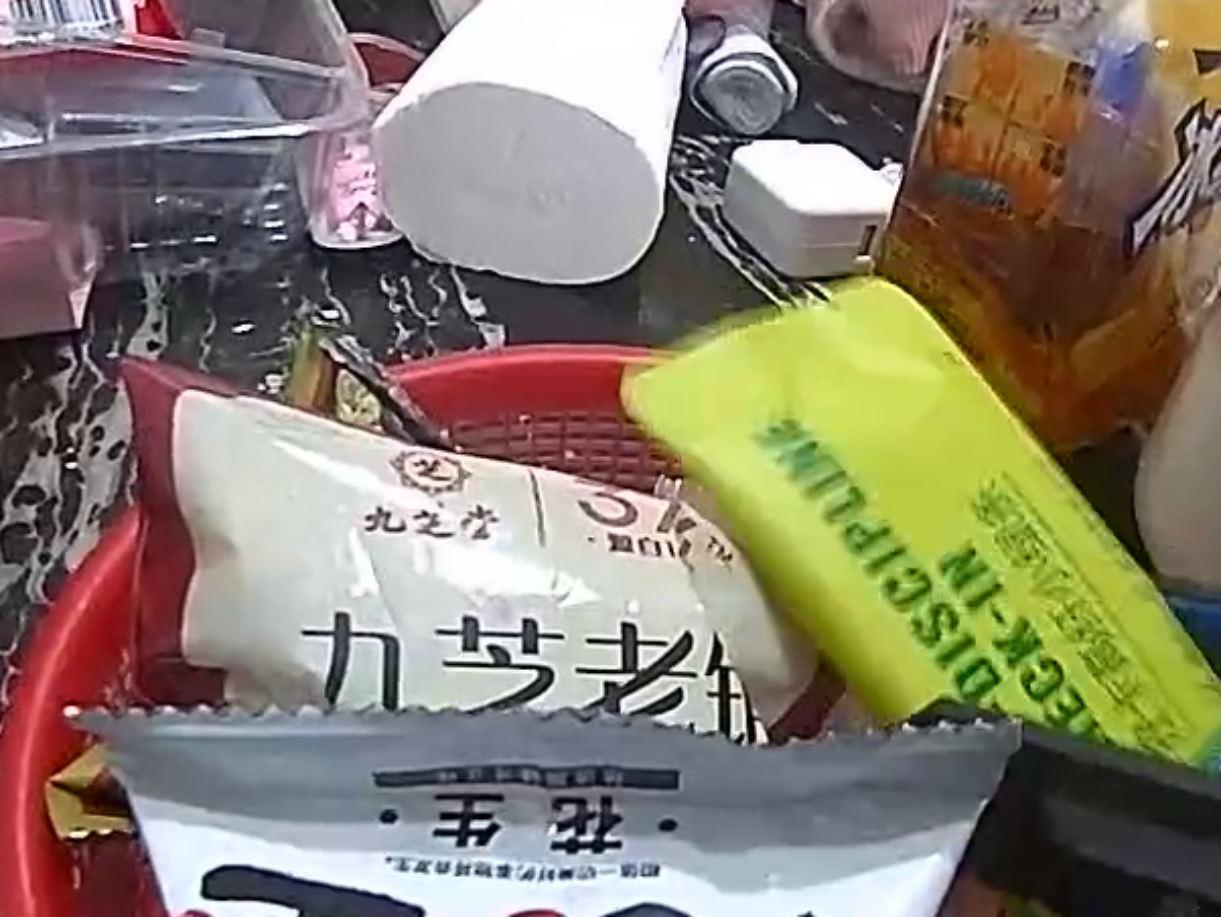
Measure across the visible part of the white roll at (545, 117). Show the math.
Actual span ≈ 7.6 cm
Edge pixels: (396, 95), (671, 137)
Span in pixels = √((671 - 396)² + (137 - 95)²) = 278 px
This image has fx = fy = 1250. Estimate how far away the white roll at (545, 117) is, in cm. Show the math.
Depth = focal length × actual span / span in pixels = 1250 × 7.6 / 278 = 34.2 cm
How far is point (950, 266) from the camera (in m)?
0.29
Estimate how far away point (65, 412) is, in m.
0.29
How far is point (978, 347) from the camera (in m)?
0.29
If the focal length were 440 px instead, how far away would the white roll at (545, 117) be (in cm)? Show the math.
Depth = focal length × actual span / span in pixels = 440 × 7.6 / 278 = 12.0 cm
